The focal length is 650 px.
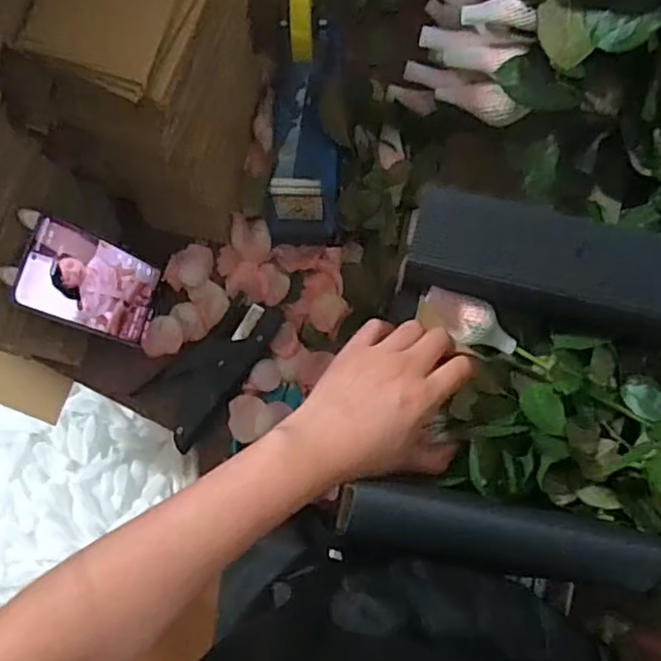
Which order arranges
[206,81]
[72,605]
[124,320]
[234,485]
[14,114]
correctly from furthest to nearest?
[124,320], [206,81], [14,114], [234,485], [72,605]

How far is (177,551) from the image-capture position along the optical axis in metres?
0.380

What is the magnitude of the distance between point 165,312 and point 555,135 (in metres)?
0.390

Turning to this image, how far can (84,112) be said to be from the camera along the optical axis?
0.467m

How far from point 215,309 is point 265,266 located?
65 mm

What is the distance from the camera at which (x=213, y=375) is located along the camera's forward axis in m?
0.604

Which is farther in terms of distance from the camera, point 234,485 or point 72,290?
point 72,290

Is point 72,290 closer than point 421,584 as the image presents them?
No

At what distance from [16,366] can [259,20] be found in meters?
0.556

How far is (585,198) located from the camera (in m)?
0.614

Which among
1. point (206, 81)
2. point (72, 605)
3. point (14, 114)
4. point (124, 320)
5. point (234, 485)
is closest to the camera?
point (72, 605)

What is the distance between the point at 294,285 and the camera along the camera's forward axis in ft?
2.034

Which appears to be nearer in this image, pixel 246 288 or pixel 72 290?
pixel 72 290

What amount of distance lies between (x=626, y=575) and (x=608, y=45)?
1.192 ft

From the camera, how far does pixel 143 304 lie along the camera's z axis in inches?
23.64

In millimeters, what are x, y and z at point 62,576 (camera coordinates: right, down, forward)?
(-156, 143, 376)

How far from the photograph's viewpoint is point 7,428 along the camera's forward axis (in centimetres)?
113.9

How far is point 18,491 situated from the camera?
1.109m

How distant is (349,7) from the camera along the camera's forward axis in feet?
2.167

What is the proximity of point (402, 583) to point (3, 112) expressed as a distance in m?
0.419

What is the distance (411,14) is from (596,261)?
0.361 meters

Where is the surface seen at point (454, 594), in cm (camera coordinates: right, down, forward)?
(8.6, 18.4, 44.4)

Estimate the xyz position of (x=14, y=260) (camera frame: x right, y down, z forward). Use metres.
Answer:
(-0.232, -0.051, 0.481)
